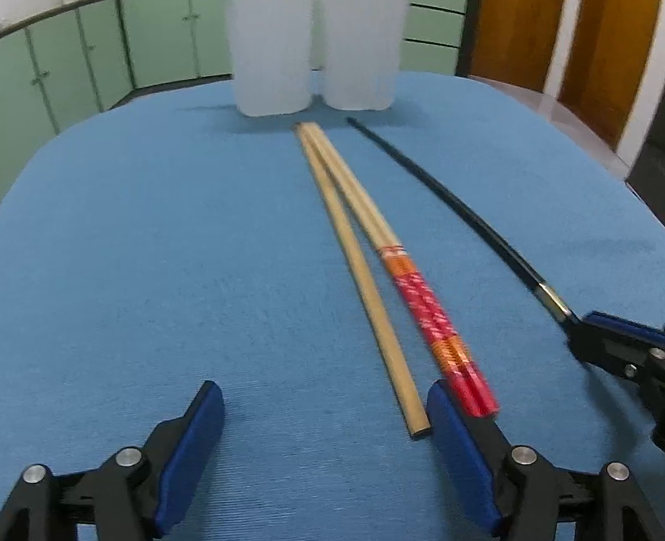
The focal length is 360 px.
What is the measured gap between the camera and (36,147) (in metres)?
1.051

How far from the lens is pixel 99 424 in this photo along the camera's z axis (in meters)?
0.105

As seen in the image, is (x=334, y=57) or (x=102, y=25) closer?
(x=334, y=57)

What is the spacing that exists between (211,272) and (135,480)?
10.9cm

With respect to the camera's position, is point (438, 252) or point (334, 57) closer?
point (438, 252)

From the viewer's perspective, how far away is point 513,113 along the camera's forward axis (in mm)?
337

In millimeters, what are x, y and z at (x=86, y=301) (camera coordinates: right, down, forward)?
(-122, 14, 144)

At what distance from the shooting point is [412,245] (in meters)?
0.176

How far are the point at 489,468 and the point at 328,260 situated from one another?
0.386 ft

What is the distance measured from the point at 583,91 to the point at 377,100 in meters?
2.948

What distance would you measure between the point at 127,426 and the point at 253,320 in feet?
0.222

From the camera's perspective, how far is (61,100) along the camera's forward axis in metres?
1.151

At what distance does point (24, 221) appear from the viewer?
0.190m

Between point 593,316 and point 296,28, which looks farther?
point 296,28

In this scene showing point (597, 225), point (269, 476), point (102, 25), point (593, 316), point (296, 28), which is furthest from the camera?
point (102, 25)

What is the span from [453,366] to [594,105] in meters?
2.960

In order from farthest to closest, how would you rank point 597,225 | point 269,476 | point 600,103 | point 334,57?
point 600,103, point 334,57, point 597,225, point 269,476

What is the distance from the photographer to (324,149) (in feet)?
0.754

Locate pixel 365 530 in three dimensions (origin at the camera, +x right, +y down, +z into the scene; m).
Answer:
(0.011, 0.081, 0.089)

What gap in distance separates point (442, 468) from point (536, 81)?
319.4 centimetres

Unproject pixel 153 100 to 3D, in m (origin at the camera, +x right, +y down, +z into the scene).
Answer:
(-0.201, -0.197, 0.331)

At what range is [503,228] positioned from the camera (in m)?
0.190

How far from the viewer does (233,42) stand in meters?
0.230
